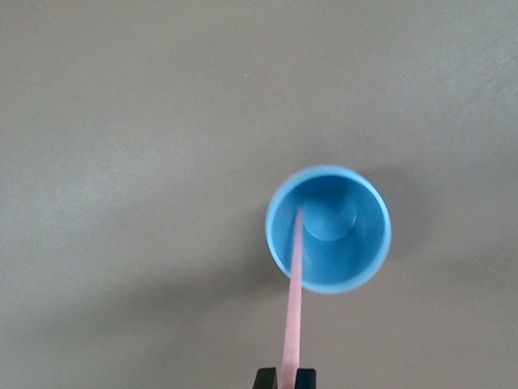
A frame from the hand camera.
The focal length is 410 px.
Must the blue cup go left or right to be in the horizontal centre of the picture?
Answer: left
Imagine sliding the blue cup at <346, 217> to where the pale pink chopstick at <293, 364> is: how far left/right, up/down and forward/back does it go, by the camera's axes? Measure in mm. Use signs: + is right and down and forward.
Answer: [-37, +69, -190]
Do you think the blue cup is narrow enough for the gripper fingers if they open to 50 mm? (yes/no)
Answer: no
